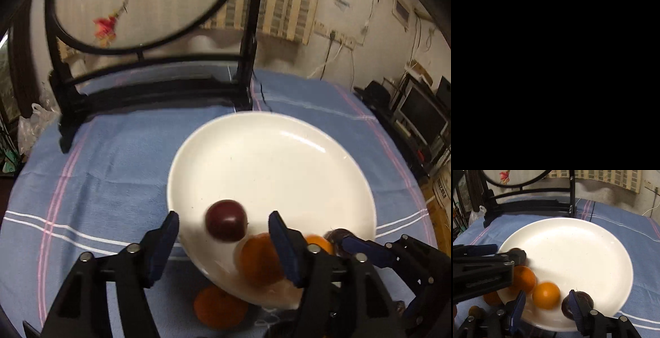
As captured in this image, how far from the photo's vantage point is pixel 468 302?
0.458 ft

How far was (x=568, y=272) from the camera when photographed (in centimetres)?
18.3

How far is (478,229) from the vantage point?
34.1 cm

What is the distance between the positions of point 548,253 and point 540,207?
19.4 centimetres

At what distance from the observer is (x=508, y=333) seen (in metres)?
0.05

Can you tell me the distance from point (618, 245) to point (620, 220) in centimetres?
21.4

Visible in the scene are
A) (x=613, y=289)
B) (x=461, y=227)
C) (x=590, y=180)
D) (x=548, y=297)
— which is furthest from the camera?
(x=461, y=227)

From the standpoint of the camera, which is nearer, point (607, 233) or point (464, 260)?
point (464, 260)

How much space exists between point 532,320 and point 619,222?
0.40m

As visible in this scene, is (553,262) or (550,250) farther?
(550,250)

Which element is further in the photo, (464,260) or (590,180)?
(590,180)

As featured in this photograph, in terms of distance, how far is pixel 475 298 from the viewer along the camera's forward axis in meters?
0.15

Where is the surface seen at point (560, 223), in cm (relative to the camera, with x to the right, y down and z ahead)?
(1.1, -7.8, 26.4)

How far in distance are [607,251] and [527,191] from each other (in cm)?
29.4

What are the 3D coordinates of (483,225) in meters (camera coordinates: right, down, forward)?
(-0.310, -0.133, 0.362)

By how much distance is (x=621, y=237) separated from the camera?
0.871 ft

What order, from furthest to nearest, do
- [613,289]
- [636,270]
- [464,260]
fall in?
[636,270] → [613,289] → [464,260]

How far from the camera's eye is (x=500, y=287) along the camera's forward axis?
0.07 m

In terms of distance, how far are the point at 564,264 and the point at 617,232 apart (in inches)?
8.29

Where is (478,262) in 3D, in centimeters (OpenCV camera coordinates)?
(-6.2, 0.5, 6.7)

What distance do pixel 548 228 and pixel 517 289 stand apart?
17.6cm

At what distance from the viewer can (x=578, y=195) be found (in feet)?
2.80

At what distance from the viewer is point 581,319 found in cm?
6.9
